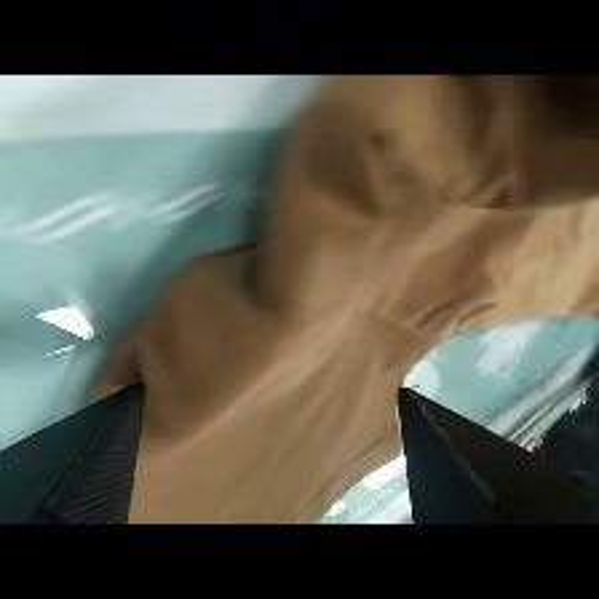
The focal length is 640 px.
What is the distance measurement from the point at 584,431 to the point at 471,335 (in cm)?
36.5

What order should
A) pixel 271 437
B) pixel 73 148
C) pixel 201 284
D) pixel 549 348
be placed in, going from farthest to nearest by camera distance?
pixel 549 348, pixel 271 437, pixel 201 284, pixel 73 148

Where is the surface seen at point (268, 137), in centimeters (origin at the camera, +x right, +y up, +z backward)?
(-0.3, 5.1, -19.2)

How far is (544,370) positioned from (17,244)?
542mm

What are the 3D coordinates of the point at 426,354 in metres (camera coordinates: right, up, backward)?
(0.080, -0.024, -0.350)

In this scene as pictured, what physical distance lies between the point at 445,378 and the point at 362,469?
0.278 ft

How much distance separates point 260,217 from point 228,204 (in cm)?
1.6

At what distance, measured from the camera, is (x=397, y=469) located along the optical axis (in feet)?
1.338

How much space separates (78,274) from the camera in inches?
6.48

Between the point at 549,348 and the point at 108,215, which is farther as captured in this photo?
the point at 549,348

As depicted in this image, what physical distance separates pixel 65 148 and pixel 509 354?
41.1cm

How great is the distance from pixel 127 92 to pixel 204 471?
145 millimetres

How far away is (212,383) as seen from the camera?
0.681ft

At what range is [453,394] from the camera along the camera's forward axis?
429 millimetres

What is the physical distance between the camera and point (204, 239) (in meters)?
0.192

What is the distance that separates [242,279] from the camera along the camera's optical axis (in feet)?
0.686

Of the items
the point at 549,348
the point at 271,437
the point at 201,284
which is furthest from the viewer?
the point at 549,348

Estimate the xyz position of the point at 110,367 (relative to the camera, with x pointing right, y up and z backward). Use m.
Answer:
(-0.049, -0.017, -0.187)

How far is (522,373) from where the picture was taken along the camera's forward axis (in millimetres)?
539

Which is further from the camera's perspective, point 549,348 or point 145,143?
point 549,348

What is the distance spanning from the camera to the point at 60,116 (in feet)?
0.466

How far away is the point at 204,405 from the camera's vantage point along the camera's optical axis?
0.684 feet

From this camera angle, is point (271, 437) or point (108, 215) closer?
point (108, 215)
